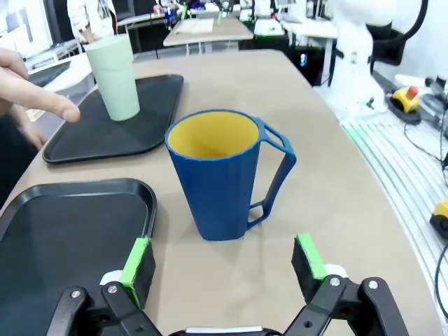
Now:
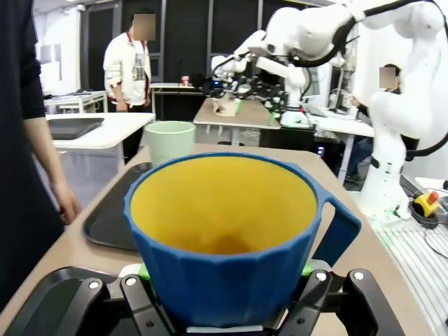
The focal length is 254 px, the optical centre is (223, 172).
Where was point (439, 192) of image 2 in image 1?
[419, 89]
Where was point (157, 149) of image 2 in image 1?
[95, 64]
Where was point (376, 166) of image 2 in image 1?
[341, 57]
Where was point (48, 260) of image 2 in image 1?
[15, 189]
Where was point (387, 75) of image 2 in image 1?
out of view
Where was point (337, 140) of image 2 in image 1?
[319, 47]
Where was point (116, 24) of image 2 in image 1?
out of view
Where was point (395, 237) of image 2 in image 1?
[371, 130]
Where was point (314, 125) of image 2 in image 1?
[289, 32]
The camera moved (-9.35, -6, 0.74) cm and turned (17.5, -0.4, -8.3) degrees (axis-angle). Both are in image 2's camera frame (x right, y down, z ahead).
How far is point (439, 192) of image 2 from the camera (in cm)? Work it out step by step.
Match in image 1: (419, 89)
Lens distortion: too large to triangulate
Depth: about 81.7 cm
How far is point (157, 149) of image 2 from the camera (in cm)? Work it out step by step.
Match in image 1: (95, 64)
Lens distortion: too large to triangulate
Depth: about 42.6 cm
